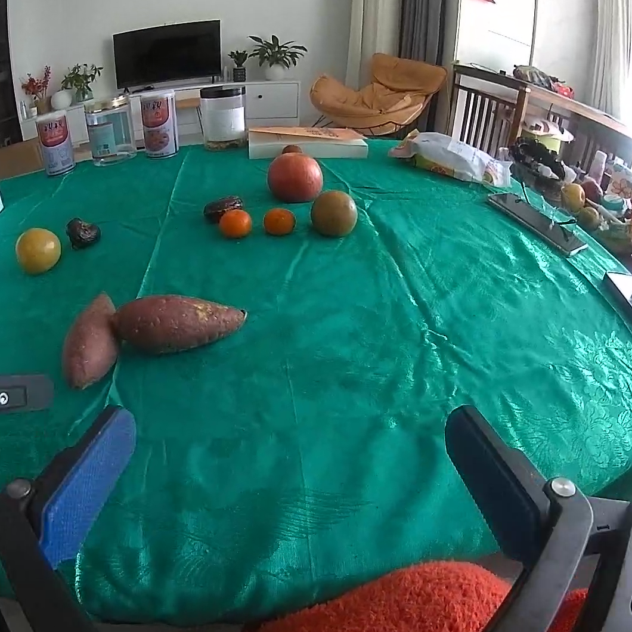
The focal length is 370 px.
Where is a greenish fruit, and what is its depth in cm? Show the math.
Position in the image: (334, 213)
Edge pixels: (310, 214), (358, 214)
Span in the image = 358 - 310 = 48 px
Actual span ≈ 4.9 cm
Depth = focal length × actual span / span in the image = 370 × 4.9 / 48 = 37.8 cm
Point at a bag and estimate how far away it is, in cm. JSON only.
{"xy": [450, 158], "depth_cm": 52.6}
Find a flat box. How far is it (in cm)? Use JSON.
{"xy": [307, 143], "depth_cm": 57.1}
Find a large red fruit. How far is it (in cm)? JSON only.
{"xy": [295, 179], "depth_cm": 41.1}
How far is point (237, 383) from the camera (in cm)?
23.1
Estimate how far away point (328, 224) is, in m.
0.364
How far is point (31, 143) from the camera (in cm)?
207.6
